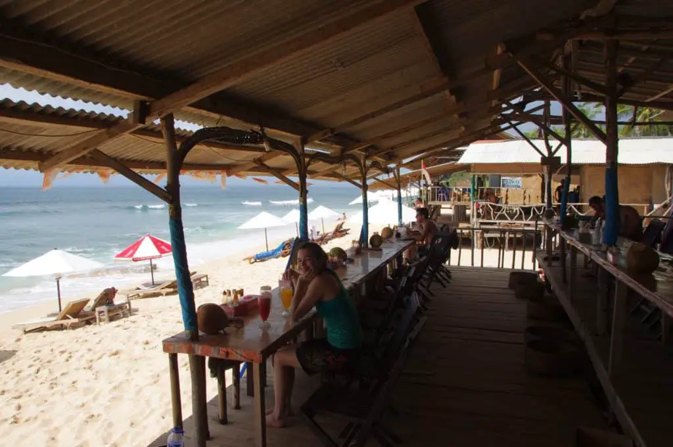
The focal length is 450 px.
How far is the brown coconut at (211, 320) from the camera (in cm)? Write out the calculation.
Opposite edges: (197, 318), (229, 318)
Physical size ~ 19.4 cm
Apparent size = 229 - 197 = 32 px
Depth = focal length * physical size / apparent size = 450 * 19.4 / 32 = 272.8 cm
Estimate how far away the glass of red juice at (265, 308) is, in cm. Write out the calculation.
Opposite edges: (265, 289), (263, 327)
Physical size ~ 23.9 cm
Apparent size = sqrt((265 - 263)**2 + (327 - 289)**2) = 38 px
Depth = focal length * physical size / apparent size = 450 * 23.9 / 38 = 283.0 cm
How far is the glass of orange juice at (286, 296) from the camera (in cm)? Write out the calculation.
Opposite edges: (286, 279), (286, 314)
Physical size ~ 24.0 cm
Apparent size = 314 - 279 = 35 px
Depth = focal length * physical size / apparent size = 450 * 24.0 / 35 = 308.6 cm
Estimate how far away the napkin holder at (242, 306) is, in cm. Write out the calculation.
Opposite edges: (220, 305), (257, 299)
Physical size ~ 26.1 cm
Apparent size = sqrt((257 - 220)**2 + (305 - 299)**2) = 37 px
Depth = focal length * physical size / apparent size = 450 * 26.1 / 37 = 317.4 cm
